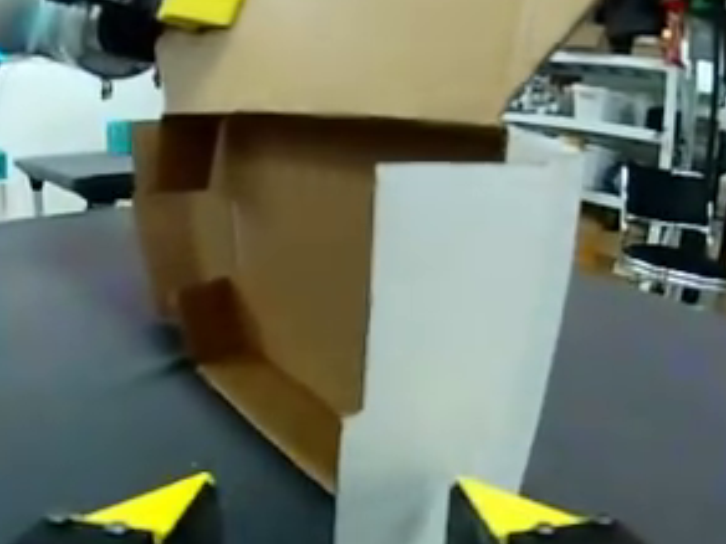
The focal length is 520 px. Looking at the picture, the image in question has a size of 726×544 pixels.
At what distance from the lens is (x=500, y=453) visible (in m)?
0.14

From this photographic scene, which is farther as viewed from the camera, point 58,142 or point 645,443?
point 58,142

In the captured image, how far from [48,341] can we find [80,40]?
8.43 inches

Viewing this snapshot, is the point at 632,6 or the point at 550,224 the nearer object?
the point at 550,224

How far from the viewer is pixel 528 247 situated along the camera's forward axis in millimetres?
117

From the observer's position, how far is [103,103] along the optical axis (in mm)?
2664

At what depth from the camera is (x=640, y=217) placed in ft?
4.89

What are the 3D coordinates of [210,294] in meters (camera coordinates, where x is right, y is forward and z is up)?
(-0.088, 0.291, -0.013)

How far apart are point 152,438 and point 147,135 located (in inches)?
6.75

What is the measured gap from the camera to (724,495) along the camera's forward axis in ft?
0.62

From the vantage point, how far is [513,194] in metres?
0.11

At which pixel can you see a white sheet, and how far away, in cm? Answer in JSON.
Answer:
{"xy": [453, 319], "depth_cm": 10.9}

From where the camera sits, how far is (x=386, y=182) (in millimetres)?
91

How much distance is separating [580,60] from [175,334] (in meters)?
2.63

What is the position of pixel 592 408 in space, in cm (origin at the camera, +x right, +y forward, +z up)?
(13.5, 27.6, -7.8)

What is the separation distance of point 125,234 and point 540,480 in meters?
0.56

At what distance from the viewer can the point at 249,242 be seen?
0.896ft
